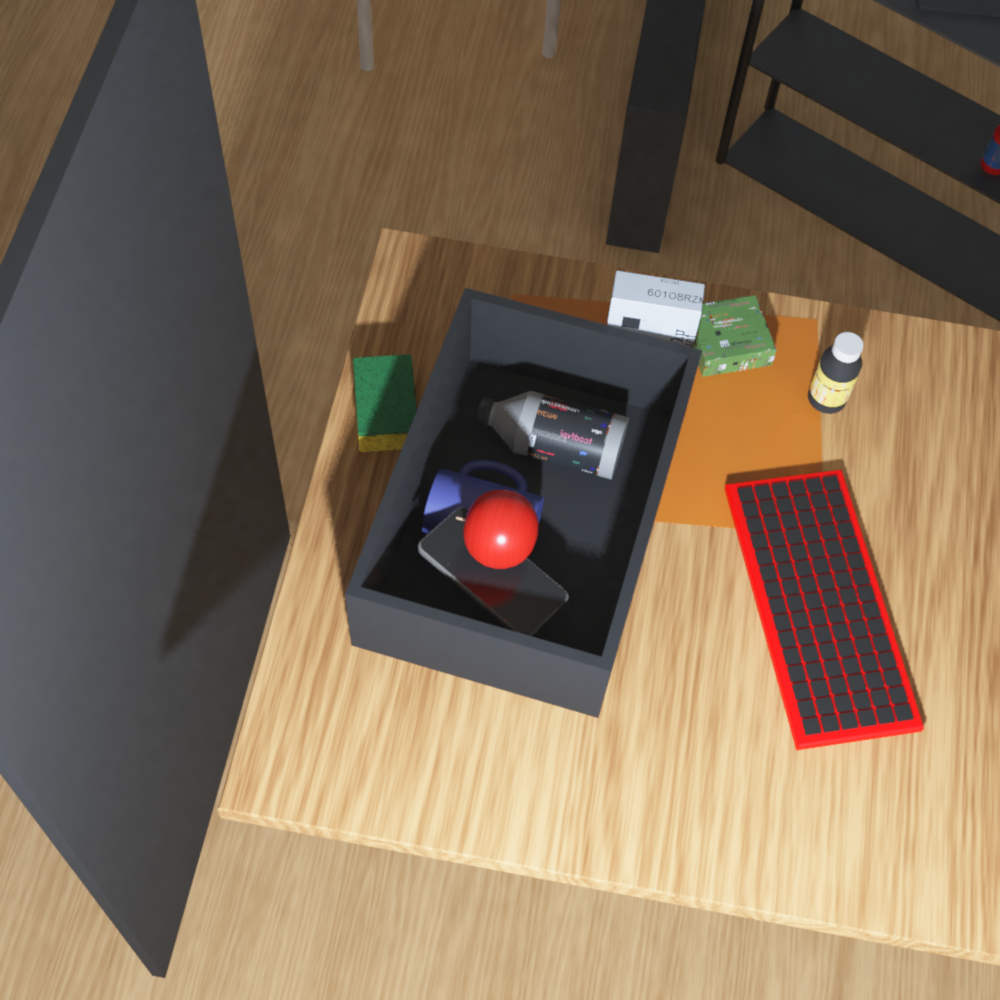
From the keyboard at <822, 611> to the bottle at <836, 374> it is 26 cm.
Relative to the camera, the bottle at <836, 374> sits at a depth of 163 cm.
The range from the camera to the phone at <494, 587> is 149 cm.
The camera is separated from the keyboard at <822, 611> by 155 cm.
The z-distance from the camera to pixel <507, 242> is 291 cm.
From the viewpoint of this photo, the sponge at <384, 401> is 163 cm away.
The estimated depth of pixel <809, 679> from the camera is 152 cm.
